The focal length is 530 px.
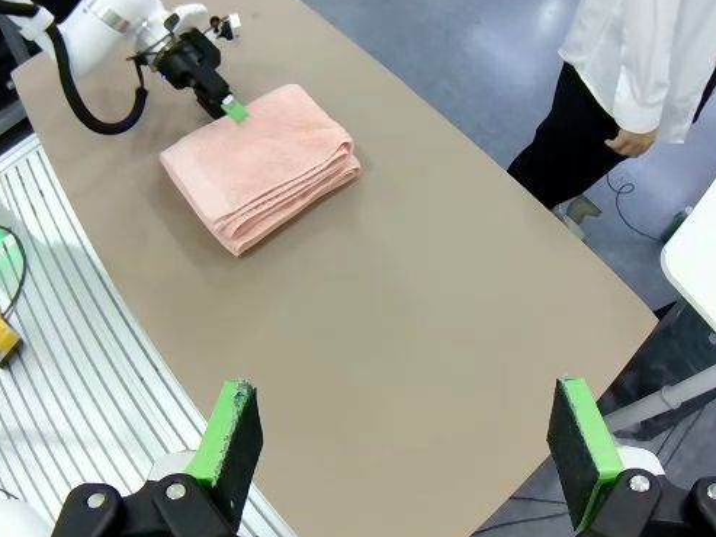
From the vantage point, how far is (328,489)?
1.985 ft

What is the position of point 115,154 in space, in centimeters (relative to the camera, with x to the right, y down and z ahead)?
(-41.3, -19.0, 81.0)

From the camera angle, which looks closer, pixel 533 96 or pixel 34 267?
pixel 34 267

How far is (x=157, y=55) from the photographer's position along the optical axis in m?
0.72

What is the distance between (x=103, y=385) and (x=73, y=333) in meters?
0.12

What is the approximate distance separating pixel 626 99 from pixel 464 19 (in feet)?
5.96

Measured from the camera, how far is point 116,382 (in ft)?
2.57

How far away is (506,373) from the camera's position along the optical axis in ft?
2.23

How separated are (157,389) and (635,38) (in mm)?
948

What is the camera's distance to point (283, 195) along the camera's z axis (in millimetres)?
734

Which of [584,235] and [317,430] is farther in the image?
[584,235]

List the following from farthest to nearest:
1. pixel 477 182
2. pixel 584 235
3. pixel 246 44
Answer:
pixel 584 235 > pixel 246 44 > pixel 477 182

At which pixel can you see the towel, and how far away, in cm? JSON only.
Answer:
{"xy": [265, 160], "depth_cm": 74.5}

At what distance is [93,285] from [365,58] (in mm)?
647

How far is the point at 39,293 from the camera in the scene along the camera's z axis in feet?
2.76

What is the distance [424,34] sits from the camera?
7.373ft

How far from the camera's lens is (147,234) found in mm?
748

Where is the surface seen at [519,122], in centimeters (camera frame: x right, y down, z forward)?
(66.1, -60.1, 203.3)
